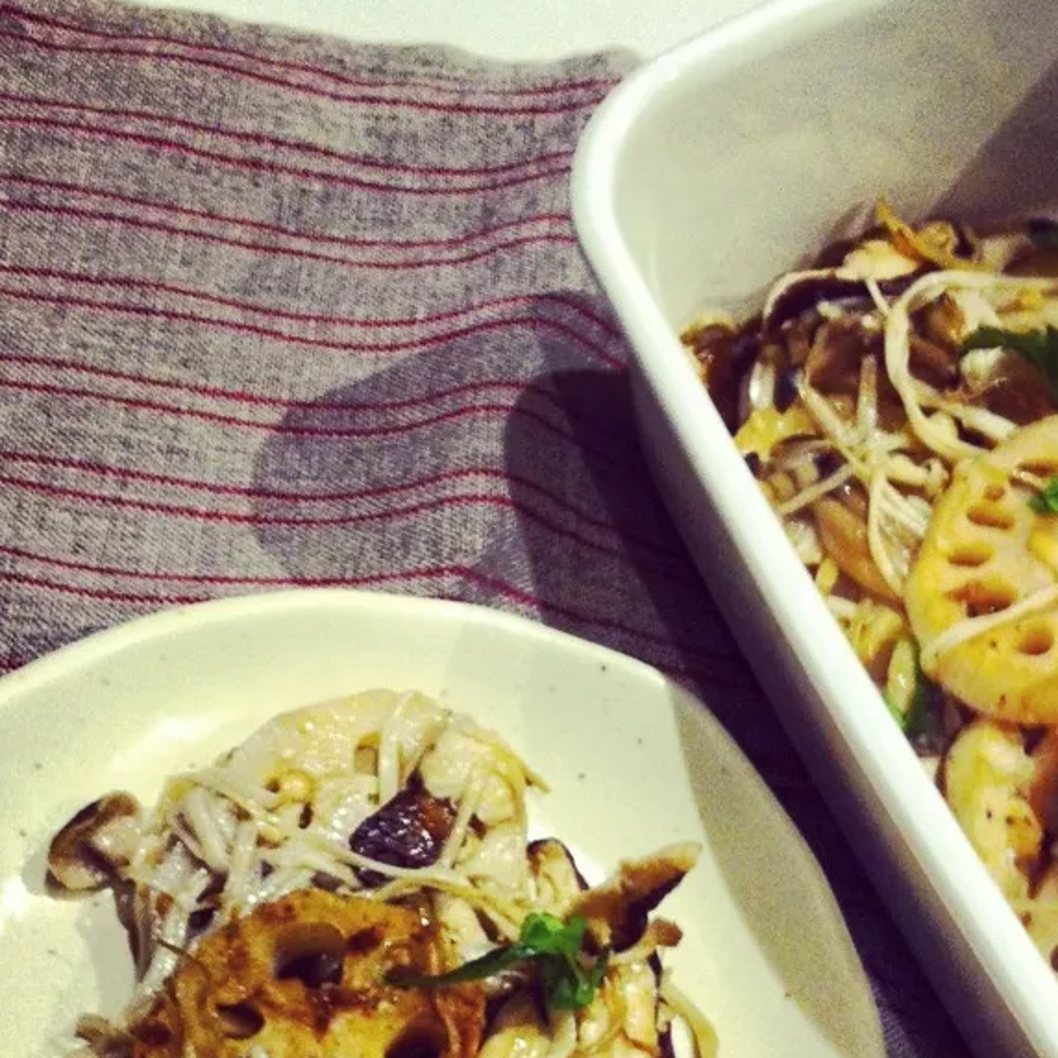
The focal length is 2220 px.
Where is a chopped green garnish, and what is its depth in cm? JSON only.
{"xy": [539, 953], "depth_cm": 31.8}
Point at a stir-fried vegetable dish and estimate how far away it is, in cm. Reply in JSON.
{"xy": [378, 1053], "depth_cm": 31.5}
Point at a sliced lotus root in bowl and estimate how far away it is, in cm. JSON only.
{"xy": [289, 1016], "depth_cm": 31.3}
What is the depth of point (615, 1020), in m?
0.324
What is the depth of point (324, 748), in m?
0.341
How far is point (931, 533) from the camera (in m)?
0.329
